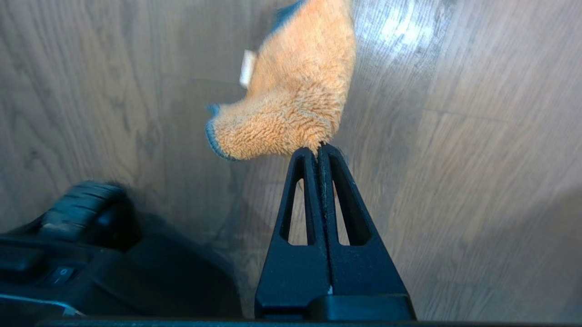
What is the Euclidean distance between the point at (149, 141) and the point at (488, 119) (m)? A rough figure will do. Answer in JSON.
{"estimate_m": 0.56}
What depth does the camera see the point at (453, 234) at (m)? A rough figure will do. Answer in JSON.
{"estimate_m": 0.57}
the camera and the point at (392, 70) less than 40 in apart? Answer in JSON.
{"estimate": true}
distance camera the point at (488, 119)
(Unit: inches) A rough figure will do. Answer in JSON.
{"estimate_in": 18}
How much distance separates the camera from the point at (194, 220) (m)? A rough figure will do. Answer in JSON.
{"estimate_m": 0.56}
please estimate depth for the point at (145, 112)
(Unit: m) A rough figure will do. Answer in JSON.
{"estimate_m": 0.48}
